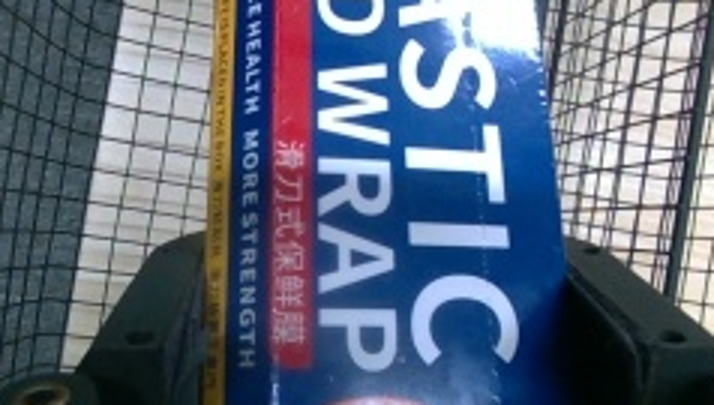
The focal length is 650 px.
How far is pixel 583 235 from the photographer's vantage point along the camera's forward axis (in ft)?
1.082

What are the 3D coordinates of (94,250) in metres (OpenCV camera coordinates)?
(-0.117, 0.021, 0.281)

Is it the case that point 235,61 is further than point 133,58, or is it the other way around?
point 133,58

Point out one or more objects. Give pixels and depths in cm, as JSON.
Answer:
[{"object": "box", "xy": [394, 151], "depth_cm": 8.9}]

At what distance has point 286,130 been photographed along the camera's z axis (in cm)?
8.6

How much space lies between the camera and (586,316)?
8.5 centimetres

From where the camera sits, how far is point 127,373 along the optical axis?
0.226 feet

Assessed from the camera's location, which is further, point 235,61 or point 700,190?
point 700,190

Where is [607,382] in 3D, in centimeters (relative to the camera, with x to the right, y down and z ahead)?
(3.0, 2.2, 7.9)

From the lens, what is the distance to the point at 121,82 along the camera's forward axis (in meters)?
0.287

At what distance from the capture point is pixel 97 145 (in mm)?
284

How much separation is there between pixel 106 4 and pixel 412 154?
0.223 m

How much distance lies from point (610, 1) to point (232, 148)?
0.299m

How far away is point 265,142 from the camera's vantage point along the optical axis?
0.279 ft

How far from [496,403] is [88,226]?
24.3 cm

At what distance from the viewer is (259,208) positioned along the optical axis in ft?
0.270

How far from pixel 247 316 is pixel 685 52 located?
12.98 inches
